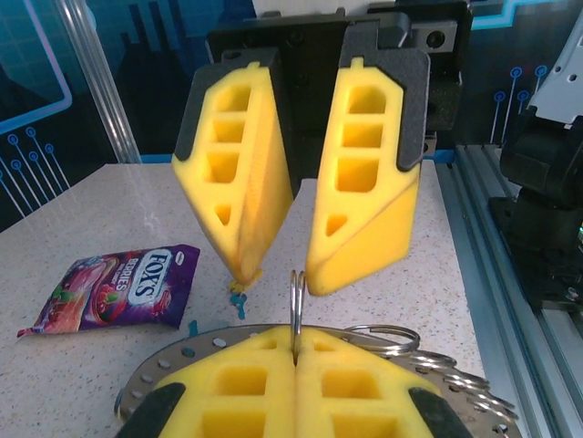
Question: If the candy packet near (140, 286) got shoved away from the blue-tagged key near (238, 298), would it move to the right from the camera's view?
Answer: no

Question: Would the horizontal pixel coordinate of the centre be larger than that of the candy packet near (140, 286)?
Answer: yes

